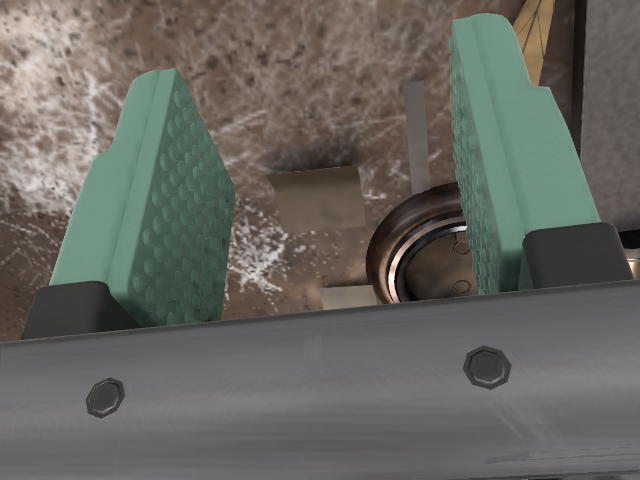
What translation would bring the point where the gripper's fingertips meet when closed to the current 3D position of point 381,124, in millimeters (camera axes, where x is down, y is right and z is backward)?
(-15, 21, -87)

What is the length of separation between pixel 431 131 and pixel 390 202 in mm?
33

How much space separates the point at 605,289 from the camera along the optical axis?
65mm

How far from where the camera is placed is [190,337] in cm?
7.2

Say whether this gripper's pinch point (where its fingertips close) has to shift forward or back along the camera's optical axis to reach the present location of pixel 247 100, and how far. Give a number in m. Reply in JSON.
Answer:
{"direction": "forward", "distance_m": 0.084}

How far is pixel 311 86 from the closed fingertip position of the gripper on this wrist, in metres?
0.085

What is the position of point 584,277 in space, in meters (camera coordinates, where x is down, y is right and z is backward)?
(0.004, 0.032, -0.072)

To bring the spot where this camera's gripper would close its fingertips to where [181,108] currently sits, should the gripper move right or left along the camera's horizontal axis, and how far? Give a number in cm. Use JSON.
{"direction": "left", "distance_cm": 2.9}

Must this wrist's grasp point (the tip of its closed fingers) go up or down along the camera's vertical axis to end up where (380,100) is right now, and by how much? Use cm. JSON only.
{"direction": "up", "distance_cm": 2.3}

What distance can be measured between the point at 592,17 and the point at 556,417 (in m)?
0.159

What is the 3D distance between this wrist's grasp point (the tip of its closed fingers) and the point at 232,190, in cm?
3.0

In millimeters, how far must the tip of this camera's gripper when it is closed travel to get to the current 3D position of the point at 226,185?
30

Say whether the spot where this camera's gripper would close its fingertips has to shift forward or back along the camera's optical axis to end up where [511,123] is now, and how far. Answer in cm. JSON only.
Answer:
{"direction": "back", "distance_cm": 3.9}

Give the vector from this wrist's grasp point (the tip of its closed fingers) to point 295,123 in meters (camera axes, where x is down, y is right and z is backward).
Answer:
(-0.016, -0.011, -0.089)

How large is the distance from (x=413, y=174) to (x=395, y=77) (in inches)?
1.54

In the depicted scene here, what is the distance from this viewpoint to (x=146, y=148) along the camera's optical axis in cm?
10.5

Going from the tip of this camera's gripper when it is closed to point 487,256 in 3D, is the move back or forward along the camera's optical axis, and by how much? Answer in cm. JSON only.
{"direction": "back", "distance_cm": 3.7}

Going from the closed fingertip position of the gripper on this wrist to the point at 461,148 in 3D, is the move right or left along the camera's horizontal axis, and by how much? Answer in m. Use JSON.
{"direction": "right", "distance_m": 0.025}

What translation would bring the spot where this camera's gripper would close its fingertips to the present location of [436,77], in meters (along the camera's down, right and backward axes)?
(-0.029, 0.038, -0.076)

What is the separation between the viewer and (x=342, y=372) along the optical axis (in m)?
0.065
